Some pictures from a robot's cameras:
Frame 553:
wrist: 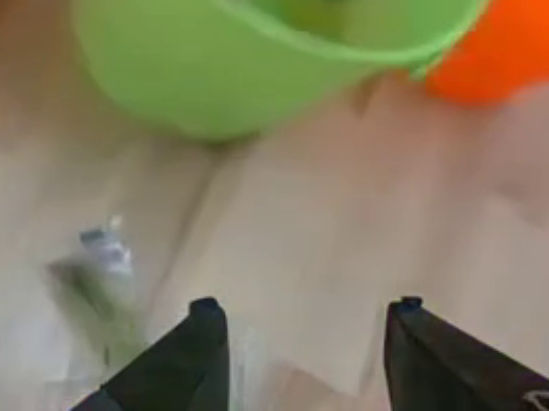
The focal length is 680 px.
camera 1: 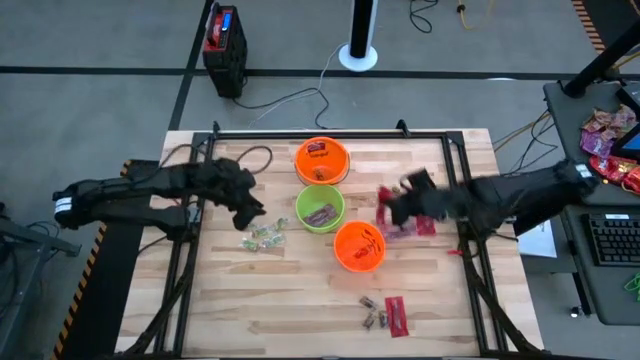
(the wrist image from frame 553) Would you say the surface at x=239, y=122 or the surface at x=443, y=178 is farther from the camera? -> The surface at x=443, y=178.
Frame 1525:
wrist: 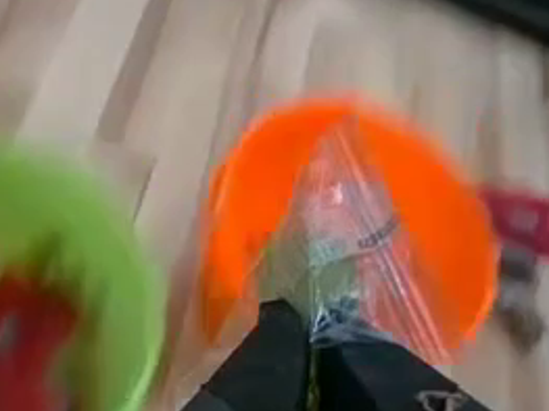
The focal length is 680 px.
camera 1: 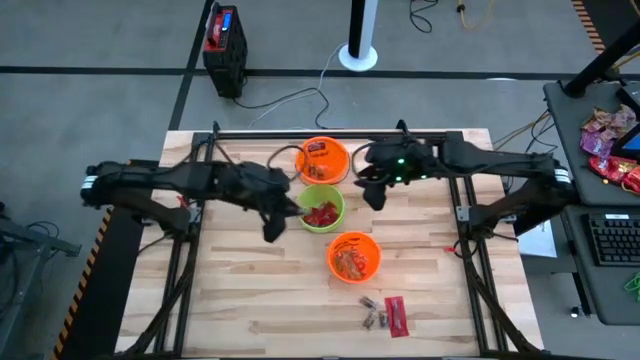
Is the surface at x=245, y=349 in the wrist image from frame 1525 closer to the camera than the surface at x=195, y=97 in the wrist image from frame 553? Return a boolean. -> True
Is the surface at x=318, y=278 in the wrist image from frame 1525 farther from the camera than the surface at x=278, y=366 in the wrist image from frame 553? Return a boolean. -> False
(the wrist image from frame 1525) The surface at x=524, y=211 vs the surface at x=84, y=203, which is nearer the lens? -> The surface at x=84, y=203.
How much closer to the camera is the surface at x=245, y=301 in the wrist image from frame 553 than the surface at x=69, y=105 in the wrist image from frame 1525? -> 155 mm.
